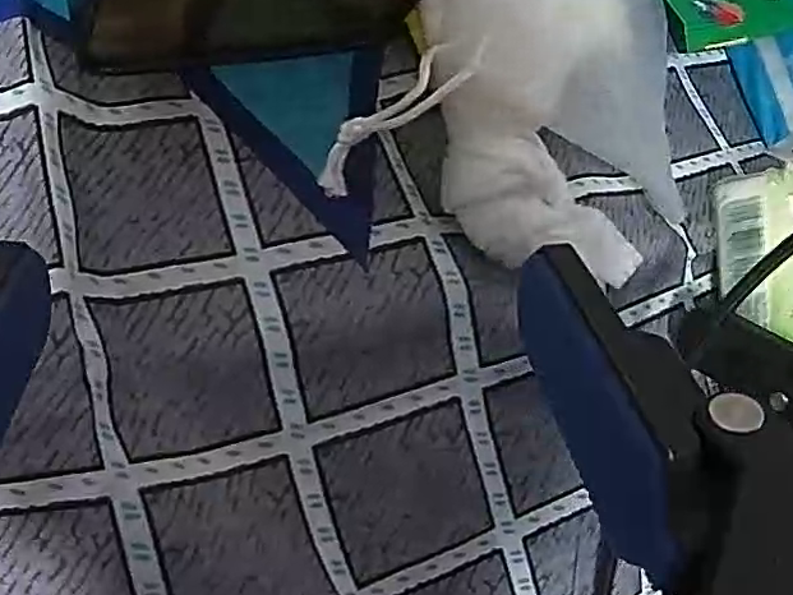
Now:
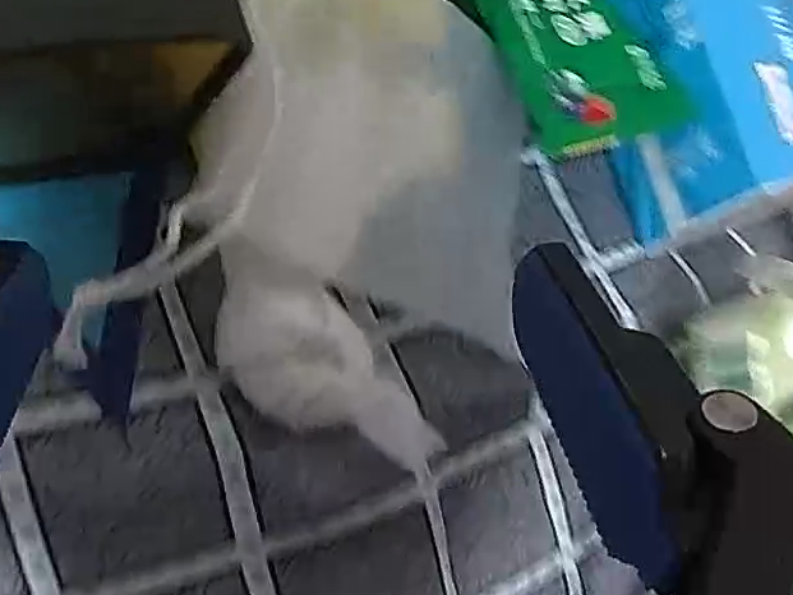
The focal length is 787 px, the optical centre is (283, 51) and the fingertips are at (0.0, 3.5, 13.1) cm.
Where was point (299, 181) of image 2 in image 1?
[512, 42]
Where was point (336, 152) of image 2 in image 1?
[538, 23]
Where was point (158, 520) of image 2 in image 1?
[393, 350]
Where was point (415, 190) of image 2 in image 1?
[599, 61]
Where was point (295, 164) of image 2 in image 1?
[508, 28]
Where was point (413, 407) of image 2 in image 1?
[620, 237]
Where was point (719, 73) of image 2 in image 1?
out of view
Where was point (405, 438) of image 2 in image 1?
[616, 263]
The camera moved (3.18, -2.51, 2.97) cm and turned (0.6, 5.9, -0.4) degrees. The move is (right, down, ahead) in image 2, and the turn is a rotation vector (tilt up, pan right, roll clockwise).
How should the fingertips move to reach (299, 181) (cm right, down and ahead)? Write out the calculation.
Same point in image 1: (512, 42)
Lens distortion: small
Without the rotation = (512, 42) rotated by (-0.6, -5.9, 0.4) degrees = (426, 52)
Shift in y = 52 - 181 = -129 px
Pixels from centre = 52 - 51 = 1 px
Depth = (focal length × move down - pixels from centre × move ahead) / shift = (787 × (-2.51) - 1 × 2.97) / (-129) = (-1975.37 - 2.97) / (-129) = -1978.34 / (-129) = 15.3 cm
Right of the camera = (x - centre x) × depth / focal length = (299 - 283) × 15.3 / 787 = 0.3 cm
Down from the camera = (y - centre y) × depth / focal length = (181 - 51) × 15.3 / 787 = 2.5 cm
Offset = (right, down, depth) - fingertips = (0.3, 2.5, 15.3) - (0.0, 3.5, 13.1) = (0.3, -1.0, 2.2) cm
Is that point where the fingertips would close? no
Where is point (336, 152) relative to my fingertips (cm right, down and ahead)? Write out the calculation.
Same point in image 1: (538, 23)
Lens distortion: small
Without the rotation = (538, 23) rotated by (-0.6, -5.9, 0.4) degrees = (451, 33)
Shift in y = 33 - 152 = -119 px
Pixels from centre = 33 - 51 = -18 px
Depth = (focal length × move down - pixels from centre × move ahead) / shift = (787 × (-2.51) - (-18) × 2.97) / (-119) = (-1975.37 - (-53.46)) / (-119) = -1921.91 / (-119) = 16.2 cm
Right of the camera = (x - centre x) × depth / focal length = (336 - 283) × 16.2 / 787 = 1.1 cm
Down from the camera = (y - centre y) × depth / focal length = (152 - 51) × 16.2 / 787 = 2.1 cm
Offset = (right, down, depth) - fingertips = (1.1, 2.1, 16.2) - (0.0, 3.5, 13.1) = (1.1, -1.4, 3.1) cm
Is that point where the fingertips would close? no
